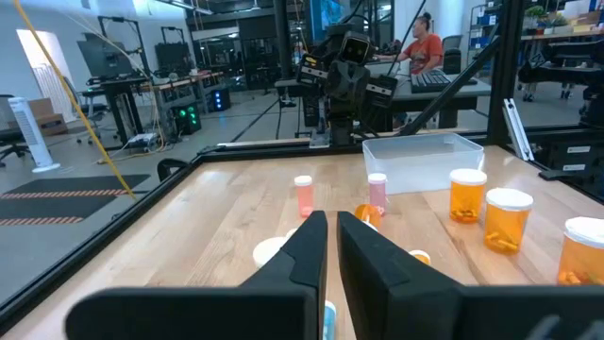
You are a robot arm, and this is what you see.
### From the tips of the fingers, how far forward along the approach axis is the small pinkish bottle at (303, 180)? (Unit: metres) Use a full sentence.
To be level with the small pinkish bottle at (303, 180), the gripper must still advance 0.332 m.

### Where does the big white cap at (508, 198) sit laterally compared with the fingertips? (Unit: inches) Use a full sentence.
Relative to the jaws, the side-to-side position of the big white cap at (508, 198) is 8.6 in to the right.

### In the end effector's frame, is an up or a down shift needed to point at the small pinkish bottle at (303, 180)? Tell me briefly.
Shift down.

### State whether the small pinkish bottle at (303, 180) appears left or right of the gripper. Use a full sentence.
In this image, the small pinkish bottle at (303, 180) sits on the gripper's left.

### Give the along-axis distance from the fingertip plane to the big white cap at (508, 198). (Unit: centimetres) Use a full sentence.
The big white cap at (508, 198) lies ahead of the gripper tips, along the gripper axis, by 21.4 cm.

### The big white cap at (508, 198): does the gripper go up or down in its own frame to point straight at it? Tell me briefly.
Move down.

